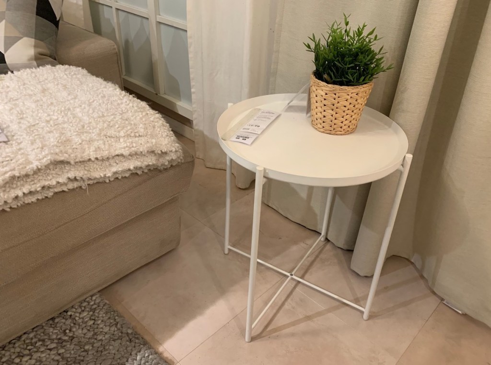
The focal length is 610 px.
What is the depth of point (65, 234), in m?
1.50
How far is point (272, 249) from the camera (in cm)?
197.7
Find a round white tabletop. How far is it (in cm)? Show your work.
Position in the image: (315, 147)
Opposite edges: (218, 134), (404, 156)
Size in the image = sqrt((404 - 218)^2 + (156 - 134)^2) = 187 px
Real size ≈ 44.9 cm
Depth = focal length * real size / size in the image = 610 * 44.9 / 187 = 146.5 cm
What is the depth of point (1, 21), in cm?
186.0
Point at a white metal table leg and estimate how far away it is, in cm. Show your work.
Position in the image: (254, 250)
Opposite edges: (247, 342), (259, 166)
Size in the image = sqrt((259 - 247)^2 + (342 - 166)^2) = 176 px
Real size ≈ 41.4 cm
Depth = focal length * real size / size in the image = 610 * 41.4 / 176 = 143.5 cm
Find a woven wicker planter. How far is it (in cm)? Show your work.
Position in the image: (337, 106)
Opposite edges: (311, 111), (366, 100)
Size in the image = sqrt((366 - 311)^2 + (111 - 100)^2) = 56 px
Real size ≈ 13.4 cm
Depth = focal length * real size / size in the image = 610 * 13.4 / 56 = 146.0 cm
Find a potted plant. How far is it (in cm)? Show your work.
Position in the image: (343, 76)
Opposite edges: (331, 133), (348, 16)
Size in the image = sqrt((348 - 331)^2 + (133 - 16)^2) = 118 px
Real size ≈ 28.2 cm
Depth = focal length * real size / size in the image = 610 * 28.2 / 118 = 145.8 cm
